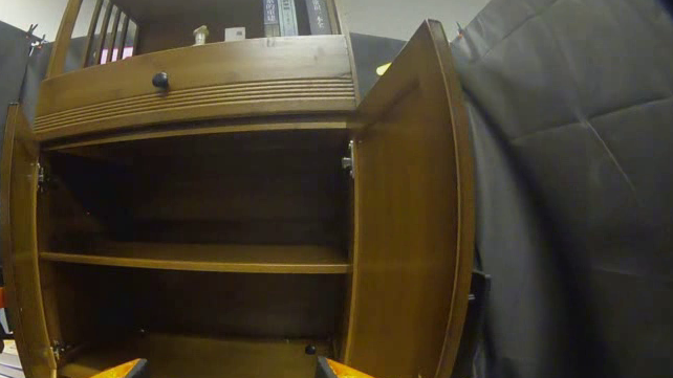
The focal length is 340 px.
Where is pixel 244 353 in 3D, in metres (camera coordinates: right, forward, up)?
(-0.193, 0.679, -0.434)

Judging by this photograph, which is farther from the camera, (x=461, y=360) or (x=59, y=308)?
(x=59, y=308)

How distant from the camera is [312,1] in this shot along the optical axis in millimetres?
653

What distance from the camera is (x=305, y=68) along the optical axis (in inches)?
18.89

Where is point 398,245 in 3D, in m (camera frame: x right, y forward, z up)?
(0.057, 0.293, -0.054)

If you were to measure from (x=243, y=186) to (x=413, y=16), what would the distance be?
1507 mm

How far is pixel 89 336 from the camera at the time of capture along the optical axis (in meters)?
0.53

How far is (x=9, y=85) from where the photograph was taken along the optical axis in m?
0.84

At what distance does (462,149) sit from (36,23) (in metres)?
1.96

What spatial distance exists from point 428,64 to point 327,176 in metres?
0.63

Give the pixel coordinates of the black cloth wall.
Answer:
(600, 185)

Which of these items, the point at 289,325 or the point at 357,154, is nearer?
the point at 357,154

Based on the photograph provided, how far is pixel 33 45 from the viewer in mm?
944

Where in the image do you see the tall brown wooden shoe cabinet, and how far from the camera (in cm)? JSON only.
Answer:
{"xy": [201, 89], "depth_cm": 46.4}

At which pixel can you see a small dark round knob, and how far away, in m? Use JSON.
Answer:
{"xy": [160, 81], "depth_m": 0.448}

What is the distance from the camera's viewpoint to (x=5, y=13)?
2.616ft

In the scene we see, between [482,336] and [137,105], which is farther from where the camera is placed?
[482,336]

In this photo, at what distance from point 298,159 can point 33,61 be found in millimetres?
1315

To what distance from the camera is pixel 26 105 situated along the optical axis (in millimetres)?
904

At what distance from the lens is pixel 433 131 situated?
0.704 feet
